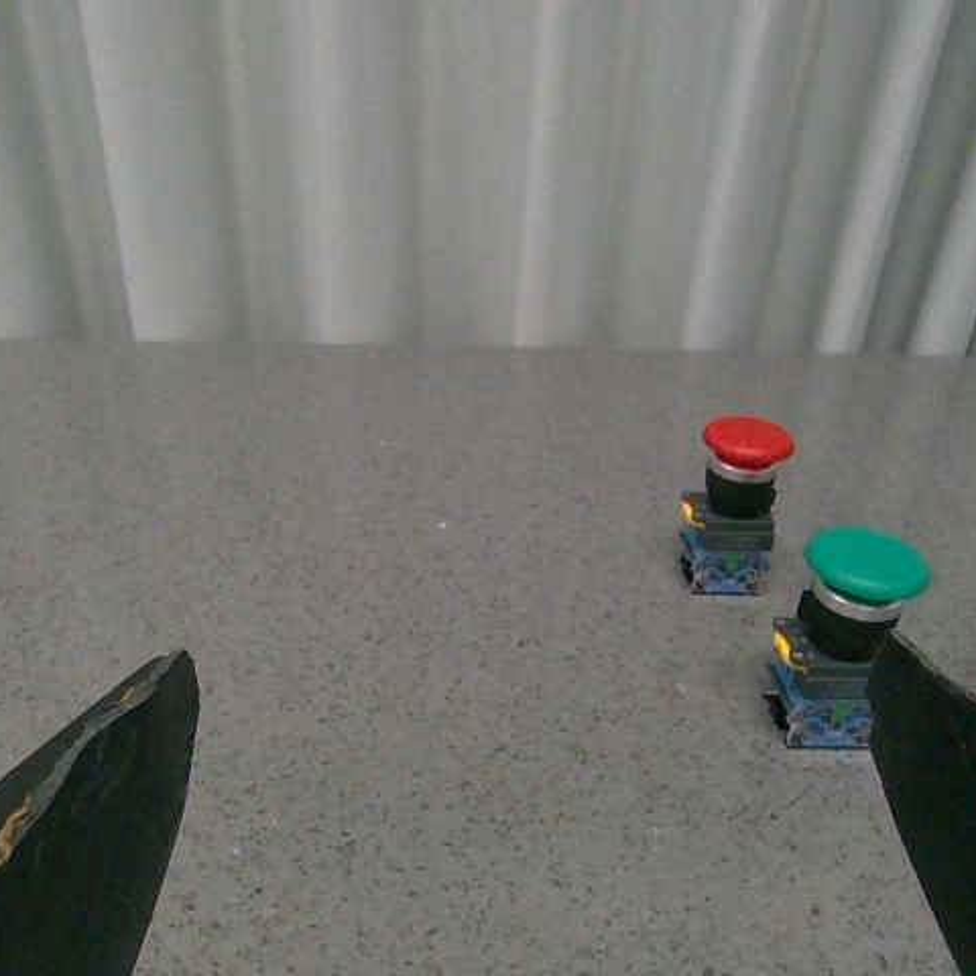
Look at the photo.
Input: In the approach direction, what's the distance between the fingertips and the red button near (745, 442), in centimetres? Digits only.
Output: 23.1
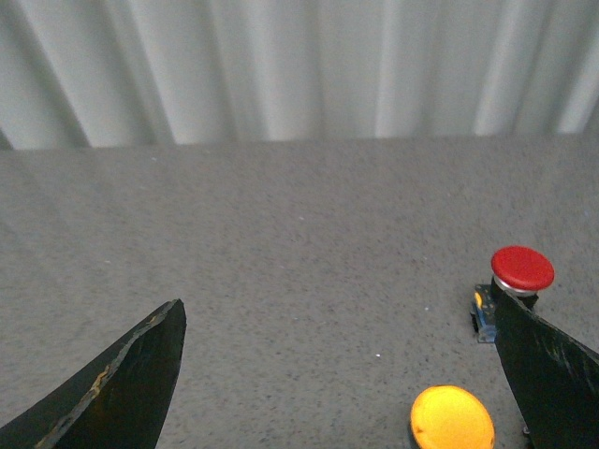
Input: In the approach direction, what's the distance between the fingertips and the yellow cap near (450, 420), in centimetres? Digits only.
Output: 3.4
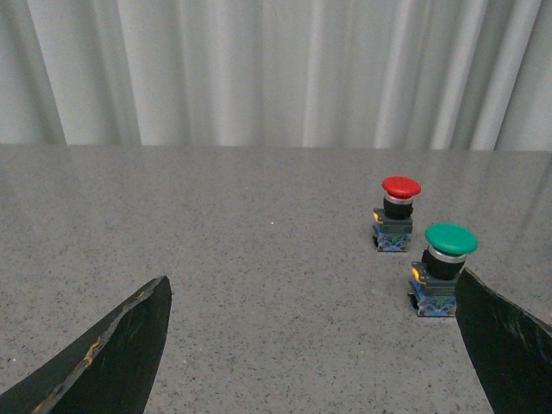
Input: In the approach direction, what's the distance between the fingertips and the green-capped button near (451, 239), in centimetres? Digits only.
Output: 14.2
